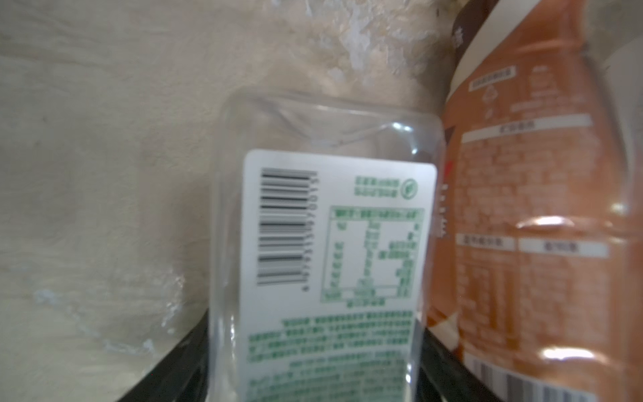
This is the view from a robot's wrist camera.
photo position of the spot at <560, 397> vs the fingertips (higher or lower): lower
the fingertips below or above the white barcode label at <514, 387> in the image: above
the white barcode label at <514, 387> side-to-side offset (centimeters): 6 right
